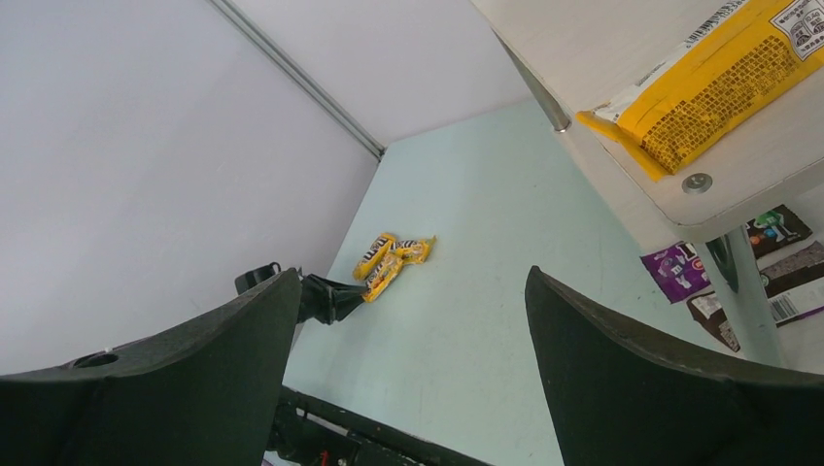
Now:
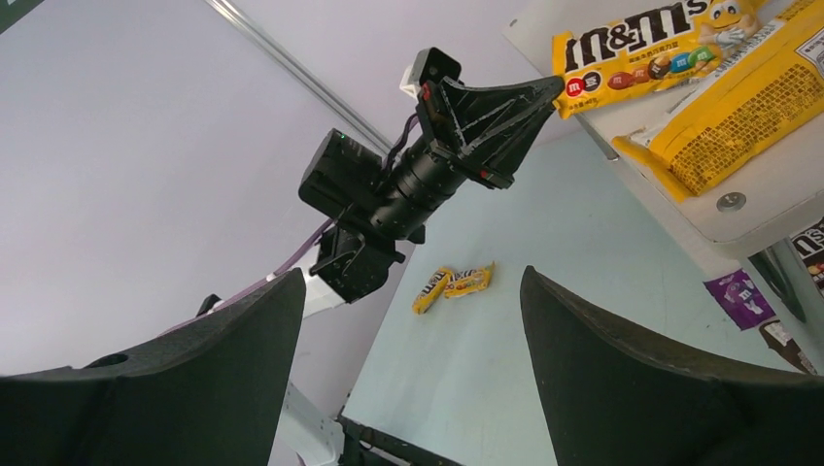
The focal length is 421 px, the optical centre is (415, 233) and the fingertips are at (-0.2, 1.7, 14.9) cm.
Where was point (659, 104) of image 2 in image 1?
[624, 75]
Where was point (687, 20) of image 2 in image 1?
out of view
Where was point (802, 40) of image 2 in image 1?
[777, 10]
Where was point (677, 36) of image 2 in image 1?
out of view
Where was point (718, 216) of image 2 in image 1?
[683, 198]
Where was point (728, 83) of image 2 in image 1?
[701, 54]
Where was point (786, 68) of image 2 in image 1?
[761, 40]
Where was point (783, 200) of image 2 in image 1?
[752, 183]
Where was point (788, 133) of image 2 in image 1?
[761, 108]
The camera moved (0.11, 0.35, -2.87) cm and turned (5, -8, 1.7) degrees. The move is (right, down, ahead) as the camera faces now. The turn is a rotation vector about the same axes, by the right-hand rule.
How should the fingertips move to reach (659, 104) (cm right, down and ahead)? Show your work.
Match in image 1: (624, 75)
Lens distortion: small
Corrected for the turn = (624, 75) rotated by (-5, 8, -1.7) degrees = (691, 97)
Parallax in x = 691 - 659 = 32 px
Pixels from centre = 691 - 415 = 276 px
Depth = (focal length * move right - pixels from centre * move ahead) / parallax = (421 * 0.11 - 276 * (-2.87)) / 32 = (46.31 - (-792.12)) / 32 = 838.43 / 32 = 26.2 cm
Right of the camera ~ 15.4 cm
Down from the camera ~ -8.1 cm
Offset = (right, down, depth) - fingertips = (15.4, -8.1, 26.2) - (-0.2, 1.7, 14.9) = (15.6, -9.8, 11.3) cm
Is that point where the fingertips would close? no
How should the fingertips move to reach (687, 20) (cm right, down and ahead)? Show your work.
Match in image 1: out of view, so can't triangulate
Depth by eye ~ 23.9 cm
Right of the camera ~ 15.7 cm
Down from the camera ~ -12.3 cm
Offset = (right, down, depth) - fingertips = (15.7, -12.3, 23.9) - (-0.2, 1.7, 14.9) = (15.9, -14.0, 9.0) cm
Is that point where the fingertips would close? no
